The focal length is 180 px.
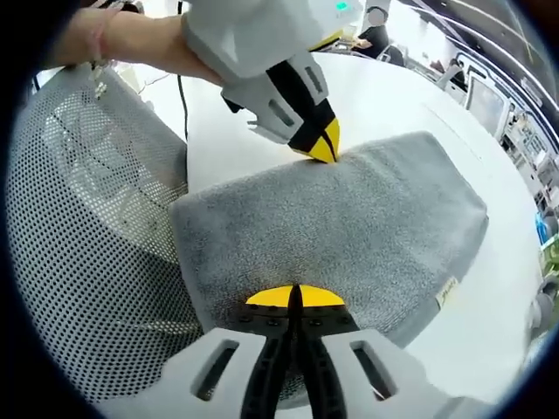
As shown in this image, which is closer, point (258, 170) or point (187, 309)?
point (187, 309)

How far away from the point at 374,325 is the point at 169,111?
42.3 centimetres

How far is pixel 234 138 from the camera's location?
0.687 feet

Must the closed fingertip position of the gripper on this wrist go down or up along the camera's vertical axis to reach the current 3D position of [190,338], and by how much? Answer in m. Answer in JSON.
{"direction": "down", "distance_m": 0.044}

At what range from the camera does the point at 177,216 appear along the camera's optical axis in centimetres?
13.2

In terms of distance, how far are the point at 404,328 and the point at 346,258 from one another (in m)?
0.08

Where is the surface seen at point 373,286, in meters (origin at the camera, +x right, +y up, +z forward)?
(0.061, -0.060, 0.114)

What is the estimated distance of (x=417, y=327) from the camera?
9.6 centimetres

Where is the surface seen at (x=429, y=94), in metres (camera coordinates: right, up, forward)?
(0.530, 0.412, 0.452)

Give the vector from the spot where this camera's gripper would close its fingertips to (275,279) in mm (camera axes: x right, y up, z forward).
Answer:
(-20, 4, -11)

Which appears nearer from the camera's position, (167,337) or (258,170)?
(167,337)

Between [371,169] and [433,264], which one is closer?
[433,264]

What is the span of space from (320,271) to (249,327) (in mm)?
68

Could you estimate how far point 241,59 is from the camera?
6.3 centimetres

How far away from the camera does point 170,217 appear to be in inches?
5.19

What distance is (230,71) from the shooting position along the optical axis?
6.8cm

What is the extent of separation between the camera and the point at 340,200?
0.502ft

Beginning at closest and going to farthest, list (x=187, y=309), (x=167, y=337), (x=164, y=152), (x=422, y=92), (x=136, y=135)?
1. (x=167, y=337)
2. (x=187, y=309)
3. (x=136, y=135)
4. (x=164, y=152)
5. (x=422, y=92)

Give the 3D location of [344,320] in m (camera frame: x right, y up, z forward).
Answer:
(0.025, -0.053, 0.069)

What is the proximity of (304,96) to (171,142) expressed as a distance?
16.5 centimetres

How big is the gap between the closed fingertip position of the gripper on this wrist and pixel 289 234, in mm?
35

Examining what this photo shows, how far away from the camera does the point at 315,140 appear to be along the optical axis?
0.16 m

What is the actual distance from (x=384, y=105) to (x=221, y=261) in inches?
15.11

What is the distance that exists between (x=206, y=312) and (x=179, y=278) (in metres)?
0.04

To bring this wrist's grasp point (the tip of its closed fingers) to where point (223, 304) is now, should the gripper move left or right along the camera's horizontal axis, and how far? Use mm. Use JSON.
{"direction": "left", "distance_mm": 55}

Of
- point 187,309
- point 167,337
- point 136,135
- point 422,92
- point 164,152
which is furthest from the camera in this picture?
point 422,92

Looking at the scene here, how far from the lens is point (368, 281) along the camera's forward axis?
116 mm
